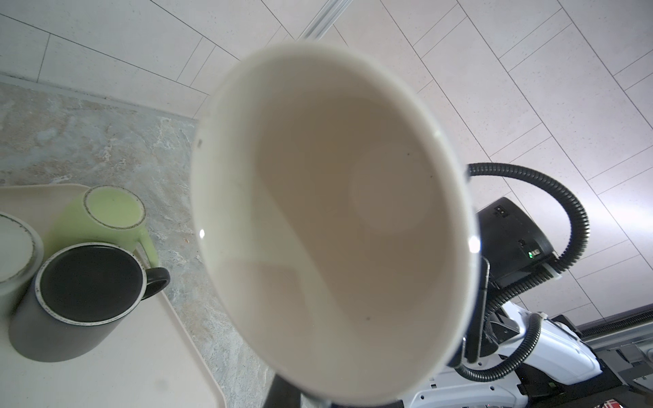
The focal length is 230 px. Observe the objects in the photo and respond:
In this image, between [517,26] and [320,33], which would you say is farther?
[320,33]

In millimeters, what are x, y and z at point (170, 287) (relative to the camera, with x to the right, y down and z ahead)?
(-231, 103, 366)

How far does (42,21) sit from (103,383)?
485mm

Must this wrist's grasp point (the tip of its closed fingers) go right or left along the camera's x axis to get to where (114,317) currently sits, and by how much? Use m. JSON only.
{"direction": "left", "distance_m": 0.188}

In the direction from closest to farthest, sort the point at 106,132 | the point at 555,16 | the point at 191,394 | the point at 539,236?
the point at 539,236 → the point at 191,394 → the point at 106,132 → the point at 555,16

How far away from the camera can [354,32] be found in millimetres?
647

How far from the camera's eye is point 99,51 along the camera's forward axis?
411 millimetres

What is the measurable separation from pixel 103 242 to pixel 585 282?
3.196 ft

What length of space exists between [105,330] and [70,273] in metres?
0.06

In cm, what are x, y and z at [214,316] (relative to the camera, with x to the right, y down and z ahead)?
(-17.4, 16.0, 39.6)

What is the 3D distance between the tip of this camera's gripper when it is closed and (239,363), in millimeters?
366

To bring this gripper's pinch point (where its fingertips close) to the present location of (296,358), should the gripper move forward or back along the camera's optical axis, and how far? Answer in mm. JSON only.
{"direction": "back", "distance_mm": 21}

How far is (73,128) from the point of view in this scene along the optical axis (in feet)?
1.24

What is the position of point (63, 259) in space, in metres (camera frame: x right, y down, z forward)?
(-0.229, 0.035, 0.207)

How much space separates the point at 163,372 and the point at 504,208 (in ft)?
1.41

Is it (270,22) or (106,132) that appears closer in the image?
(106,132)

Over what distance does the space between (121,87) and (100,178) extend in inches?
9.22

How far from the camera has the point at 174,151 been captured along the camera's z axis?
0.53 metres

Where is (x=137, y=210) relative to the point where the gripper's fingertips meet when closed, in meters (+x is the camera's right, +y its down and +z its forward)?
(-0.214, -0.060, 0.182)

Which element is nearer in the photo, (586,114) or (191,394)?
(191,394)

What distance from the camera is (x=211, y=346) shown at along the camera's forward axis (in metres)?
0.37

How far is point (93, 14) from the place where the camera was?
36.7 cm

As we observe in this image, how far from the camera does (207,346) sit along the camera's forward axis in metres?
0.36

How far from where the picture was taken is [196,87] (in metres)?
0.59

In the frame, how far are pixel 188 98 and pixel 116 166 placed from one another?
0.956 feet

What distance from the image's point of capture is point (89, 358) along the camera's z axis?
0.26 meters

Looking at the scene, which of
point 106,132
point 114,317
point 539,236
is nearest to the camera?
point 539,236
